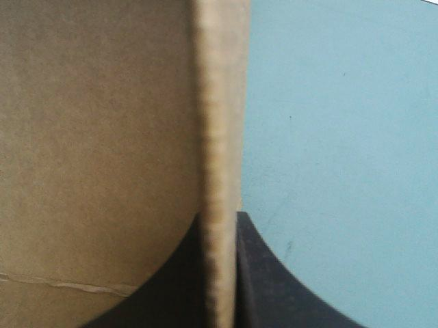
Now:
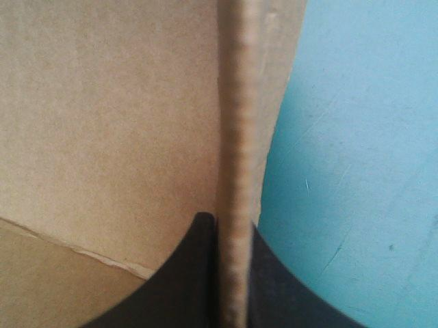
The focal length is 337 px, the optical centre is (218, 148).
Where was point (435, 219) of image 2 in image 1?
[284, 237]
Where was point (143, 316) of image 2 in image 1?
on the gripper
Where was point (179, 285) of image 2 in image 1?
on the gripper
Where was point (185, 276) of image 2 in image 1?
on the gripper
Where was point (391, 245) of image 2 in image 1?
hidden
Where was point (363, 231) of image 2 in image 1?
hidden
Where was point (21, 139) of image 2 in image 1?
out of view
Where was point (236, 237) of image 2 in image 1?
on the gripper
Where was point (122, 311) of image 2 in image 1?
on the gripper
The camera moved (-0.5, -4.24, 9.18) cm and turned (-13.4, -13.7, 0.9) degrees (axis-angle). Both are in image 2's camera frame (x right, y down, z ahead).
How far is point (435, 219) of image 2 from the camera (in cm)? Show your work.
In image 1: (284, 237)
Lens distortion: small
Corrected for the turn = (284, 237) rotated by (13.4, 13.7, -0.9) degrees = (371, 158)
Parallax in x = 371 - 435 = -64 px
Pixels from centre = 371 - 218 = 153 px
Depth = (focal length * move right - pixels from centre * move ahead) / parallax = (337 * (-0.5) - 153 * 9.18) / (-64) = (-168.5 - 1404.54) / (-64) = -1573.04 / (-64) = 24.6 cm
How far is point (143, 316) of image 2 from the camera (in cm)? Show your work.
In image 1: it moves with the camera, so can't triangulate
Depth by eye ~ 6.1 cm
